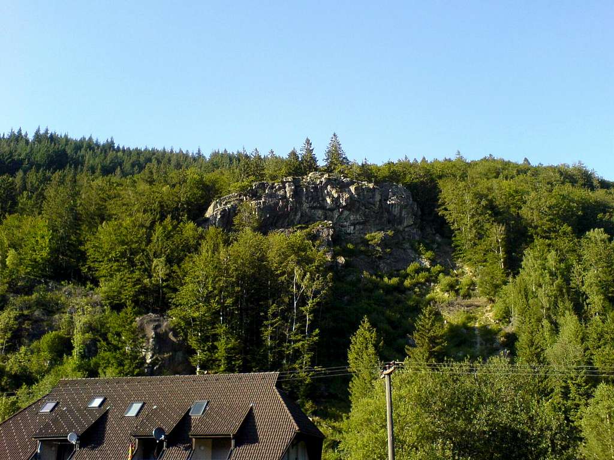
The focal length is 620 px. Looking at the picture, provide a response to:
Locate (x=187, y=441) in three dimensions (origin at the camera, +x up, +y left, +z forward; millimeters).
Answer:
(-11406, 6423, 33281)

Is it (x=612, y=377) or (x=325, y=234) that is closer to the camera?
(x=612, y=377)

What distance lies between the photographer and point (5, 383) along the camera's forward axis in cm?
5316

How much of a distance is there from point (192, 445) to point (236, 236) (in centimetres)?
4487

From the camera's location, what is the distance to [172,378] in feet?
126

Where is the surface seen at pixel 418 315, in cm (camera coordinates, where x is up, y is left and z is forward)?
(-916, -1191, 6569)

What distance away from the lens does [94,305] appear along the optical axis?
62562 mm

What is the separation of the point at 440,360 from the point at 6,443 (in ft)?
113

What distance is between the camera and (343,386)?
55.1 m

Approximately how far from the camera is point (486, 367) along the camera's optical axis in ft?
158

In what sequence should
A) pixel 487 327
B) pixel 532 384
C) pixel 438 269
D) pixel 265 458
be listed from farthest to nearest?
pixel 438 269 > pixel 487 327 > pixel 532 384 > pixel 265 458

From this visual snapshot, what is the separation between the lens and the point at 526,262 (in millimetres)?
70188

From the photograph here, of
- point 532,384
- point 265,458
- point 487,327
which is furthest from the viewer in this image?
point 487,327

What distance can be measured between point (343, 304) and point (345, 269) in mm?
8202

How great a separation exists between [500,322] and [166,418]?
41601 millimetres

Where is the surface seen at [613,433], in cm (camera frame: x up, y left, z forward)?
(-1228, -1845, 3709)

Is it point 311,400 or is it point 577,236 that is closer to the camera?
point 311,400

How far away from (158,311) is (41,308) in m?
11.7

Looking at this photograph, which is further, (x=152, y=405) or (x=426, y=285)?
(x=426, y=285)

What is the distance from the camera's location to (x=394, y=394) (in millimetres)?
37031

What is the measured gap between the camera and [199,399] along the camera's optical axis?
118 ft

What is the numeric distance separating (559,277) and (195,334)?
38.0 meters

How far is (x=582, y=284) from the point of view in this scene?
2589 inches
